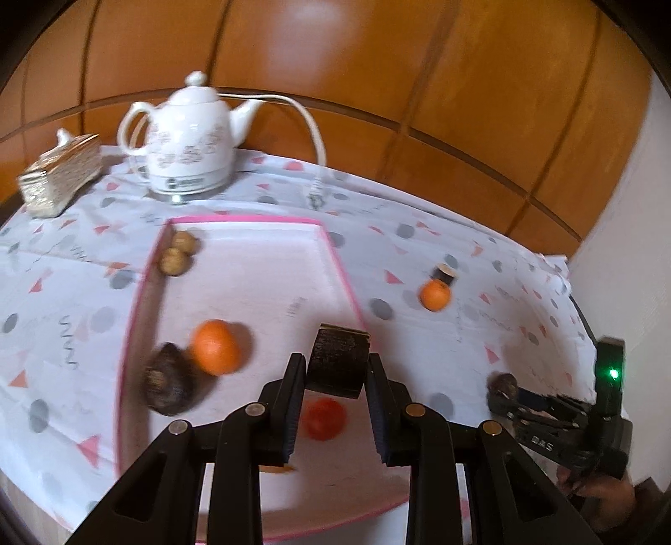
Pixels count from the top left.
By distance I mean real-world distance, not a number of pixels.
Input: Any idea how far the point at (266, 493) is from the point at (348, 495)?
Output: approximately 5.6 cm
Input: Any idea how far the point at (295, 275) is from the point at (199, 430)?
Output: approximately 21.4 cm
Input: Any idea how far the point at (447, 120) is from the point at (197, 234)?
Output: approximately 48.2 cm
